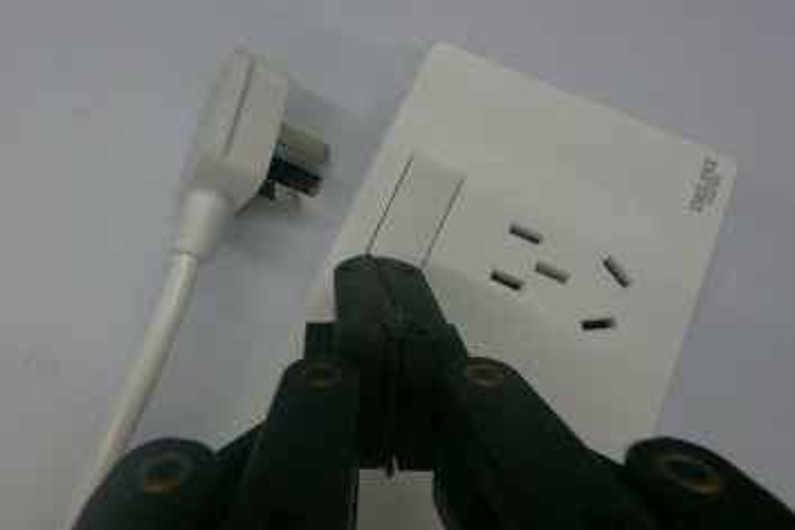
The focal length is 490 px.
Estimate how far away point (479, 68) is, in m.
0.129
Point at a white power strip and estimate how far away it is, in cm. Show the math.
Pixel: (549, 203)
Edge pixels: (352, 209), (684, 334)
Apparent size = sqrt((684 - 352)**2 + (334 - 209)**2) = 355 px
Real size ~ 8.3 cm
Distance = focal length * real size / apparent size = 490 * 8.3 / 355 = 11.5 cm
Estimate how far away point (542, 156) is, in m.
0.123
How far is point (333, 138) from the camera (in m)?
0.152
